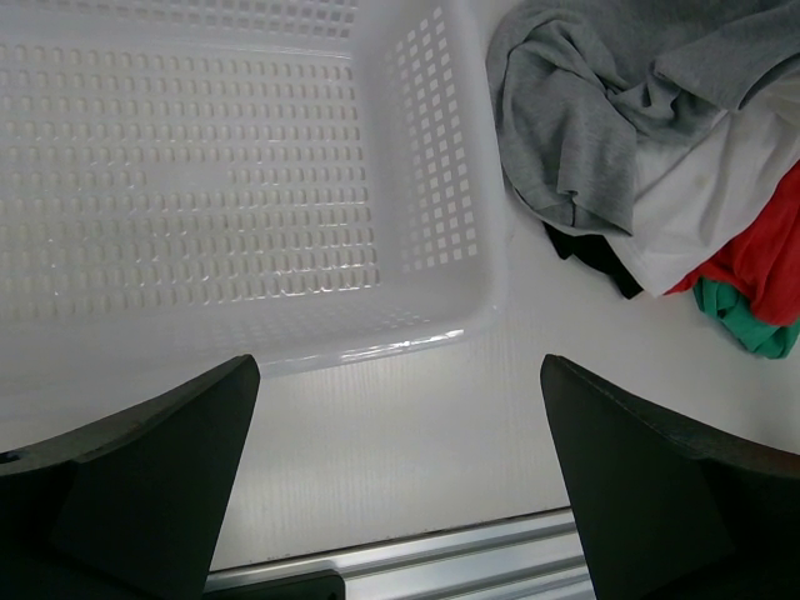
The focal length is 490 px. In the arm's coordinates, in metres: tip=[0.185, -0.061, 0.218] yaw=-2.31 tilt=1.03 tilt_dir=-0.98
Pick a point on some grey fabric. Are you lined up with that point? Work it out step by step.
Grey fabric: at (590, 75)
Spot straight below the gripper: (321, 360)
Offset right in the image ≈ 0.239 m
Offset up in the image ≈ 0.240 m
Image right, in the arm's axes = (cos(yaw), sin(yaw)) = (cos(-2.31), sin(-2.31)) = (-0.674, -0.739)
Image up, in the arm's axes = (-sin(yaw), cos(yaw)) = (0.739, -0.674)
Move = offset right × image right + offset up × image up = 0.239 × (-0.674, -0.739) + 0.240 × (0.739, -0.674) = (0.016, -0.338) m
Goal = tip + move = (0.185, -0.061) + (0.016, -0.338) = (0.201, -0.399) m
Length of the move = √(0.016² + (-0.338)²) = 0.338 m
Lined up (within 0.02 m)? 0.338 ≥ 0.02, so no
